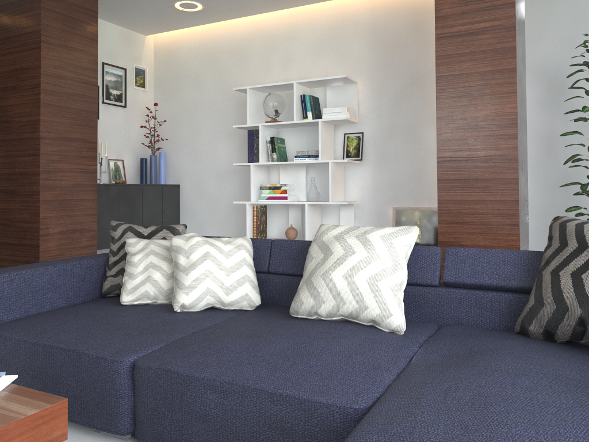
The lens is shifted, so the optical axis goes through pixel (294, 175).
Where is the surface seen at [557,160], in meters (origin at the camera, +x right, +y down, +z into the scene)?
(1.92, -0.11, 3.72)

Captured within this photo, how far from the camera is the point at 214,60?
5.31 meters

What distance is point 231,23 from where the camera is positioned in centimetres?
522

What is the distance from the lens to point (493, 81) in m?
2.95

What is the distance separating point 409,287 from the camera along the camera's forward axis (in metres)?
2.15

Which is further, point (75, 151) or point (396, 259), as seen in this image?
point (75, 151)

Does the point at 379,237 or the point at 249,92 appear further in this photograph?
the point at 249,92

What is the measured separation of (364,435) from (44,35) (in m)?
3.93

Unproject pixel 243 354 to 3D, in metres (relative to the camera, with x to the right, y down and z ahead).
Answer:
(-0.17, 0.59, 1.67)

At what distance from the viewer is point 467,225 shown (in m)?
3.00

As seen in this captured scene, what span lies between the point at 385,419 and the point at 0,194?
3.96 m

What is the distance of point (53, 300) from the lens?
2391 mm

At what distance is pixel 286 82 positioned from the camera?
4.55m

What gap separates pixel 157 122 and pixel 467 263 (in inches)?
169

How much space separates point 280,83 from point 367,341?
3.15 metres

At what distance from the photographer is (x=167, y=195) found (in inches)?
207

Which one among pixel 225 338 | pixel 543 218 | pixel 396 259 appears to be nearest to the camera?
pixel 225 338

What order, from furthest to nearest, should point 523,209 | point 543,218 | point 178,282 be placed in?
1. point 543,218
2. point 523,209
3. point 178,282

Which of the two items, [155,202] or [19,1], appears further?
[155,202]

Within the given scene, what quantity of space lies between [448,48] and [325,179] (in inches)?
75.7

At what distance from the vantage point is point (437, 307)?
82.4 inches

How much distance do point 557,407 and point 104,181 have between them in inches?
182

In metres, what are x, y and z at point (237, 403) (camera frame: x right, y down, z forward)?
(-0.17, 0.66, 1.48)
